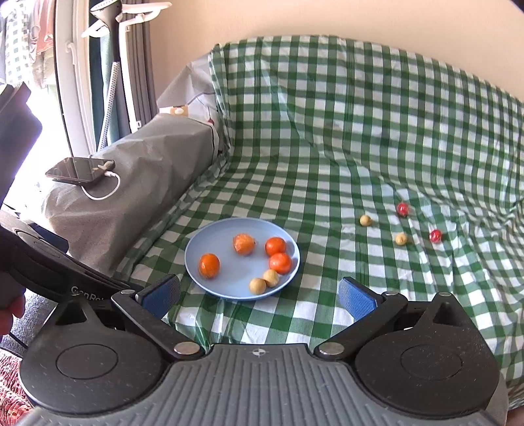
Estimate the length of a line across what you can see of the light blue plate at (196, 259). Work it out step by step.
Real size ≈ 19.8 cm
Edges: (184, 259), (300, 259)
Apparent size = 300 - 184 = 116 px
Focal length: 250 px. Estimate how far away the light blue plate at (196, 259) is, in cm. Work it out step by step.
Distance from the camera = focal length × real size / apparent size = 250 × 19.8 / 116 = 42.7 cm
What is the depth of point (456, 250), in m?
0.434
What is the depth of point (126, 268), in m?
0.370
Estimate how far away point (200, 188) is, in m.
0.623
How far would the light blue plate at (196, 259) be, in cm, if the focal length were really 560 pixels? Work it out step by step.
Distance from the camera = focal length × real size / apparent size = 560 × 19.8 / 116 = 95.6 cm
